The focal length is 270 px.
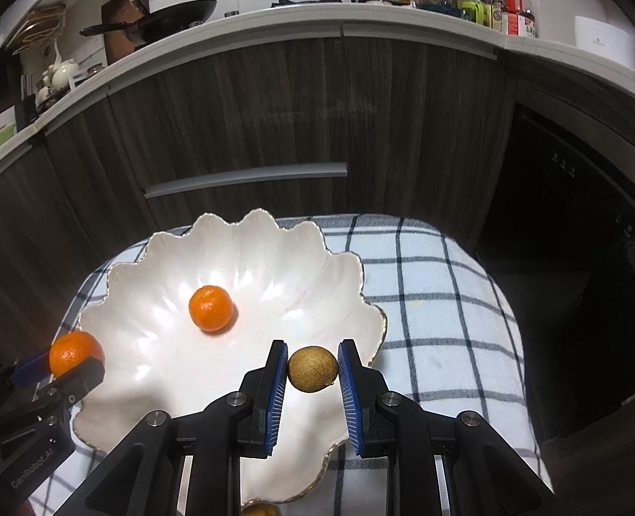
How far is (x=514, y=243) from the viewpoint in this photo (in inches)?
21.18

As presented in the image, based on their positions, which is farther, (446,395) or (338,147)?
(338,147)

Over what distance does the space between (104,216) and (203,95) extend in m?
0.570

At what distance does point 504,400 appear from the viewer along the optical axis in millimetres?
171

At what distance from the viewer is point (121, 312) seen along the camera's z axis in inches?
9.07

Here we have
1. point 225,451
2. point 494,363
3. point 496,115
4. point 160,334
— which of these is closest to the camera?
point 225,451

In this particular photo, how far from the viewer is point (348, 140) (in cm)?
58.4

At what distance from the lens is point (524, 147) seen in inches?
16.93

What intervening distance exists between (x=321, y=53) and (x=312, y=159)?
0.259 m

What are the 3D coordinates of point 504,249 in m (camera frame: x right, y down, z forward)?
(0.479, -0.029, 0.573)

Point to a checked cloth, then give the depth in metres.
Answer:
(432,306), 0.257 metres

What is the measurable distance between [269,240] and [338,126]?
406 mm

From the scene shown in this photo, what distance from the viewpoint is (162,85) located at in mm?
461

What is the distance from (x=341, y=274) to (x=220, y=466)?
0.641 ft

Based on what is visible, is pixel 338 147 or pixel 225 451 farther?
pixel 338 147

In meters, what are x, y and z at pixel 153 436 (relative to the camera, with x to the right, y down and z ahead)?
(-0.043, 0.046, 0.049)

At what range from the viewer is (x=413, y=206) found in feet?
2.291

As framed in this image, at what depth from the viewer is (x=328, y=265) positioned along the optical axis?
0.245 m
